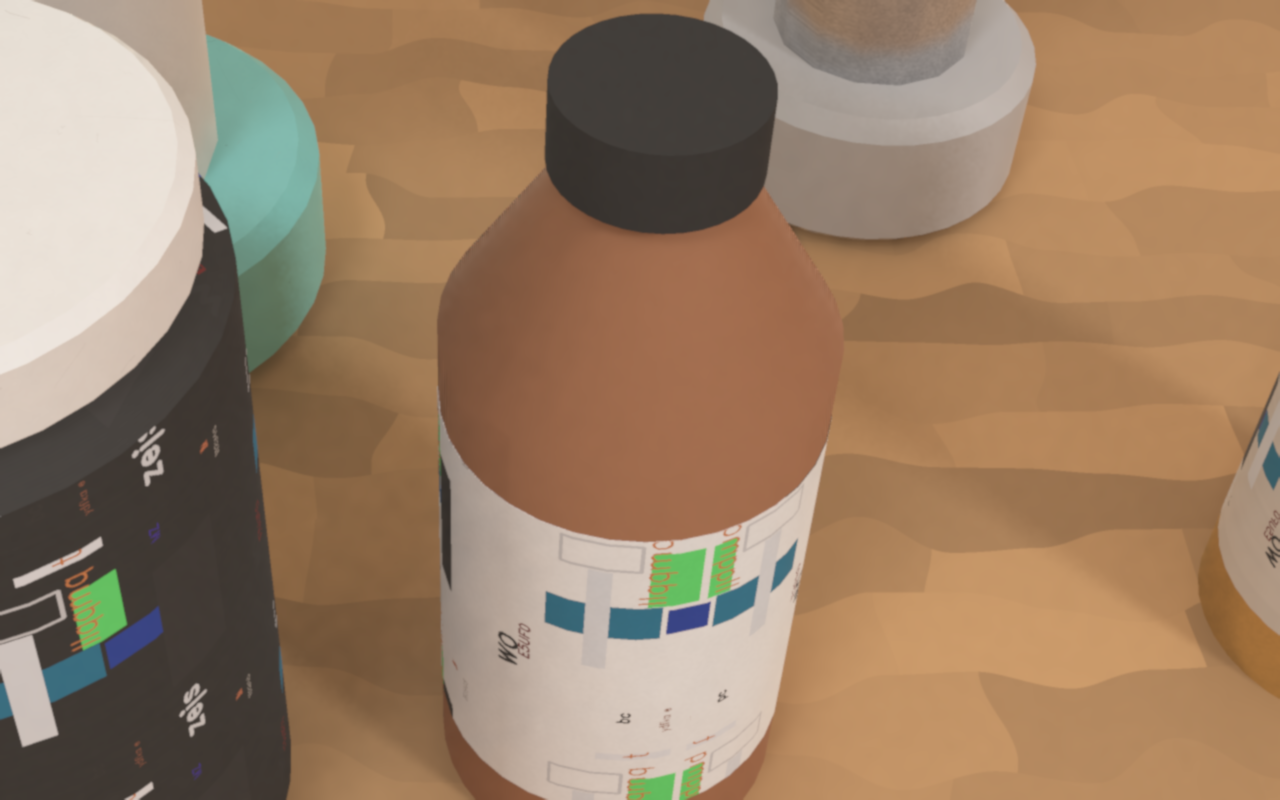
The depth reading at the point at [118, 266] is 230 millimeters.
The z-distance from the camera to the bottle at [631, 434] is 266 millimeters.
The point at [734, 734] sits 325 millimeters from the camera.
